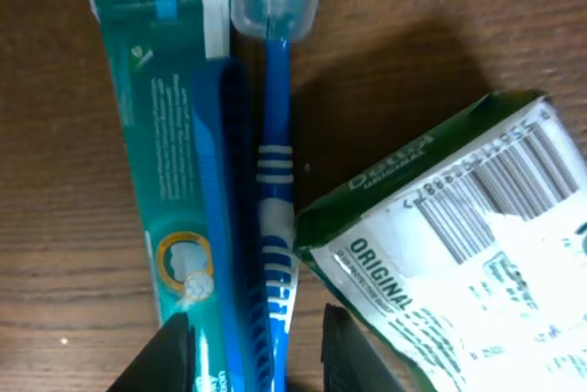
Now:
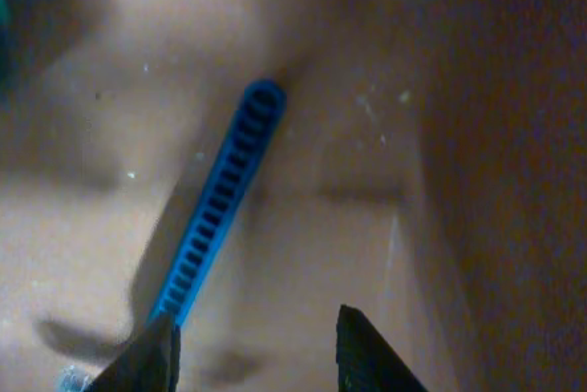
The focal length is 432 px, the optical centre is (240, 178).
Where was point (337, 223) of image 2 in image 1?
out of view
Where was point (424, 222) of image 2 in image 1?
out of view
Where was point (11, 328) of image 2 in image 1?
out of view
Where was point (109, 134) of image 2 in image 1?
out of view
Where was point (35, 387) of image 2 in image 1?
out of view
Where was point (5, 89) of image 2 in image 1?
out of view
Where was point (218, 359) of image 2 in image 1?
out of view
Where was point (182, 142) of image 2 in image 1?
out of view
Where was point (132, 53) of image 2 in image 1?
out of view
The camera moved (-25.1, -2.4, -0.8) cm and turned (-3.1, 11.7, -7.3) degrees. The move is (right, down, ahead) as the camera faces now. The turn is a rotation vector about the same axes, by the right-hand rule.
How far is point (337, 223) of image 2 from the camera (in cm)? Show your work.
Match in image 1: out of view, so can't triangulate
Depth ≈ 13.0 cm
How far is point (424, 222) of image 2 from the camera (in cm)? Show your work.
Match in image 1: out of view, so can't triangulate
Depth ≈ 13.0 cm
